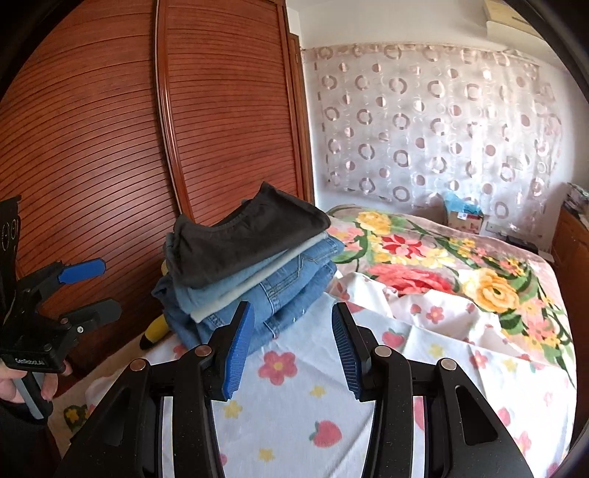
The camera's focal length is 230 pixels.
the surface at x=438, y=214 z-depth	158 centimeters
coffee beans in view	NO
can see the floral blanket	YES
